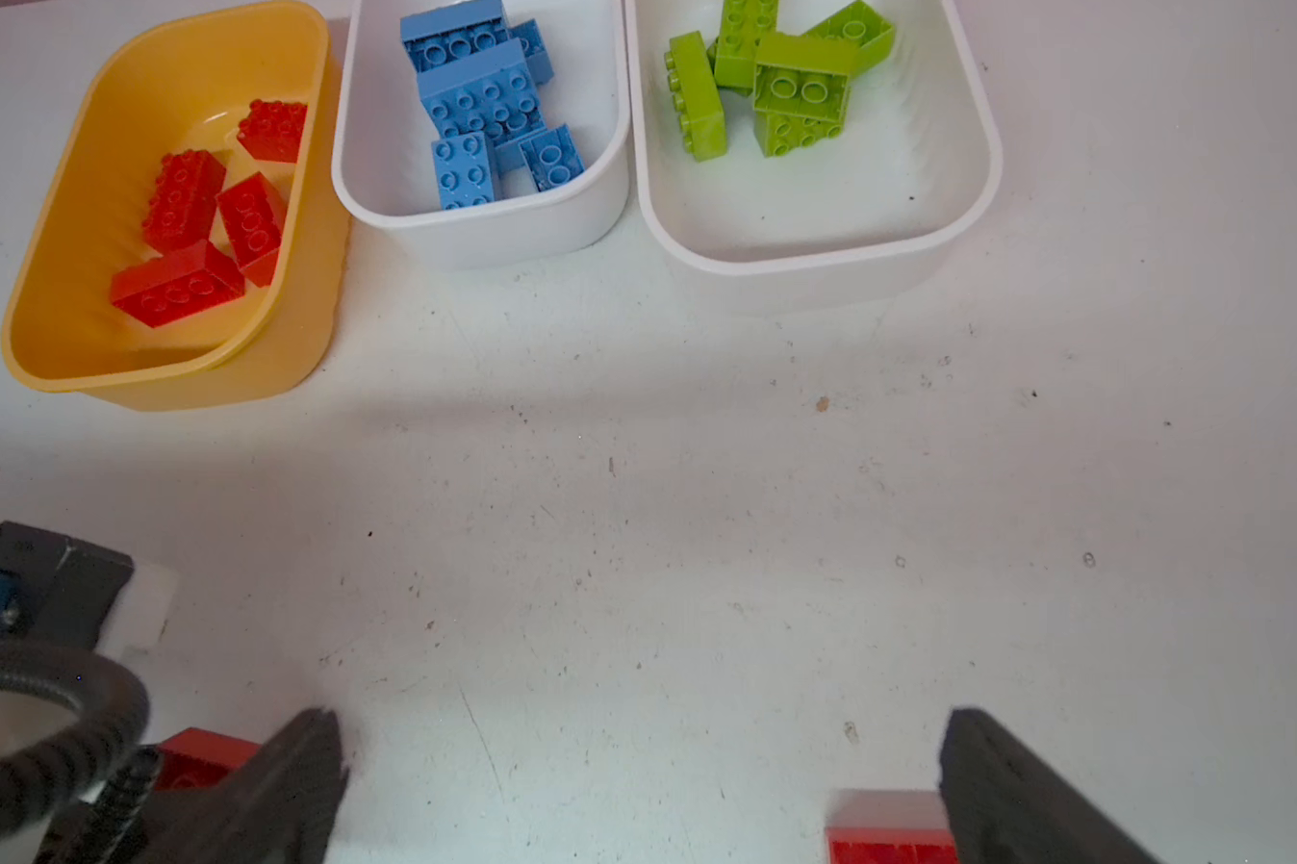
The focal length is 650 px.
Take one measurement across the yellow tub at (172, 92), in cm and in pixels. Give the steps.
Actual size ≈ 17.7 cm
Edge pixels: (54, 179), (349, 227)
Apparent size = √((349 - 54)² + (227 - 179)²) = 299 px
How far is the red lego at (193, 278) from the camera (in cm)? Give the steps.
Actual size ≈ 7.2 cm
Edge pixels: (118, 307), (234, 263)
Apparent size = √((234 - 118)² + (307 - 263)²) = 124 px
Depth = focal length × actual size / apparent size = 650 × 7.2 / 124 = 37.7 cm
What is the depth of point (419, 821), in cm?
28.2
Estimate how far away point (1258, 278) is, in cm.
31.2
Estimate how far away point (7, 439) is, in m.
0.401
